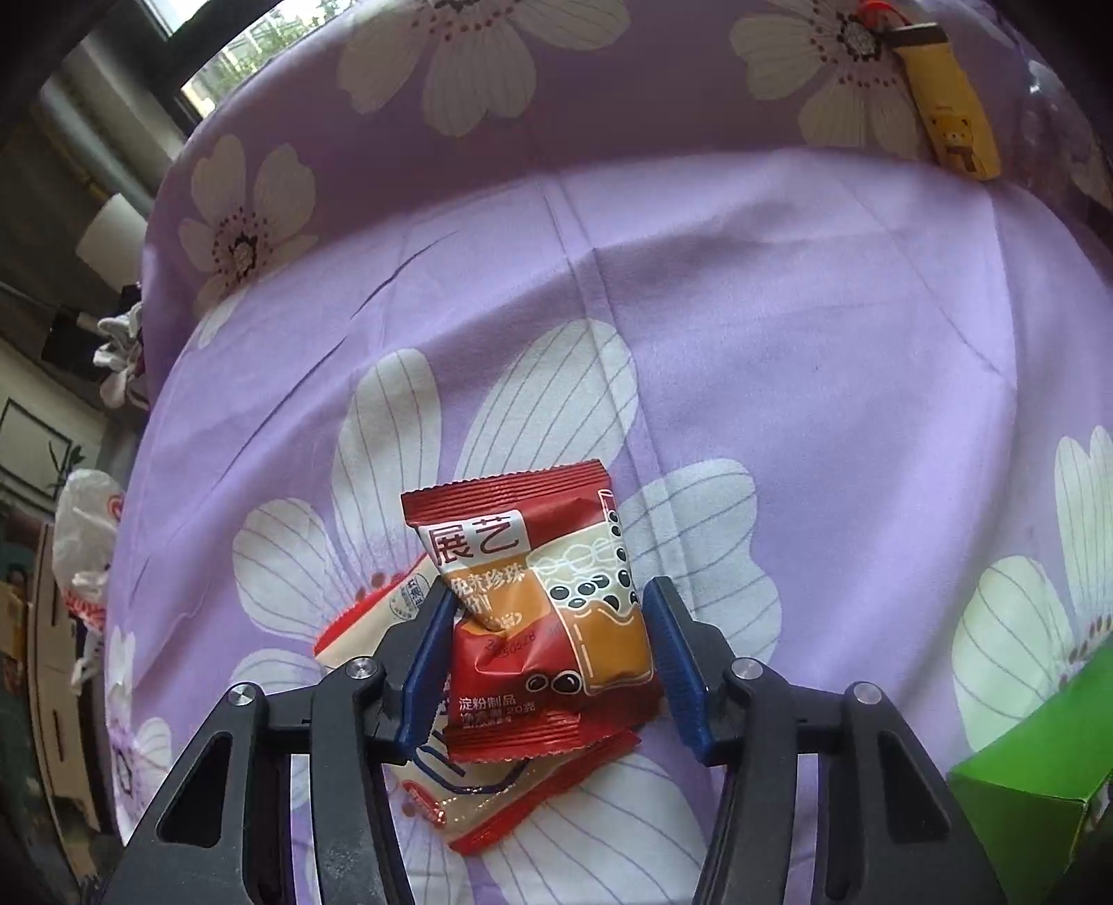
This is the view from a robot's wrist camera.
The breadth of the dark red snack packet is about 0.047 metres.
Between the dark red snack packet and the purple flowered cloth, the more distant from the lens is the purple flowered cloth.
